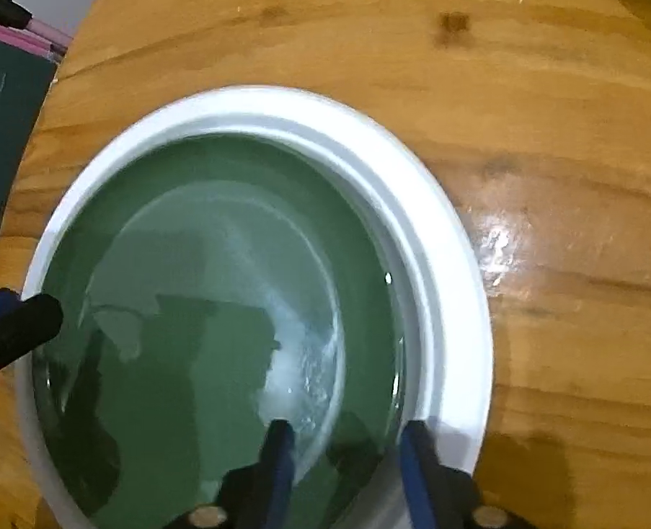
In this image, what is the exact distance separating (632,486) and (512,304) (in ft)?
0.260

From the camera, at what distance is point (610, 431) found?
117 mm

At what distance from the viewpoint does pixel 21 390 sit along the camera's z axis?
0.599 feet

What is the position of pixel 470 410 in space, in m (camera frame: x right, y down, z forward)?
(0.042, 0.042, 0.117)

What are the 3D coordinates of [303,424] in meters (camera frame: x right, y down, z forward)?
(-0.008, 0.054, 0.142)

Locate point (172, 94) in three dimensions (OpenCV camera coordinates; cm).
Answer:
(-8.3, -9.4, 21.7)

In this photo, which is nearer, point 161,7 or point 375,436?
point 375,436

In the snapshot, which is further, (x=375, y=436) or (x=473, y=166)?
(x=473, y=166)

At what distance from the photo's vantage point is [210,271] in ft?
0.553

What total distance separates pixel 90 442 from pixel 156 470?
4.2cm

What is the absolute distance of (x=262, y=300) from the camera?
0.158 metres

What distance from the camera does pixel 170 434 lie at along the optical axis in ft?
0.513

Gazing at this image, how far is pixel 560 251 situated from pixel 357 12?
147mm

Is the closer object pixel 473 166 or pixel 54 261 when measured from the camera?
pixel 473 166

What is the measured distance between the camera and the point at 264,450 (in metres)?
0.097

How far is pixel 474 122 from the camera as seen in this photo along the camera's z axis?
0.522 feet

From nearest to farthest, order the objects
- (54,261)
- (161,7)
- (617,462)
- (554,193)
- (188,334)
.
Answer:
(617,462) < (554,193) < (188,334) < (54,261) < (161,7)

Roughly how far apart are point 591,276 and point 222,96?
6.37 inches

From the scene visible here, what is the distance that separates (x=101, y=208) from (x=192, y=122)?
0.058 metres

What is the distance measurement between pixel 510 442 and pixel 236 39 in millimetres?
227

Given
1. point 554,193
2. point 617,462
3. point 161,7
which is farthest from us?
point 161,7

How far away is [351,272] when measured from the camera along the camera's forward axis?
0.145 metres

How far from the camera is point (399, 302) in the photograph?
0.447 feet
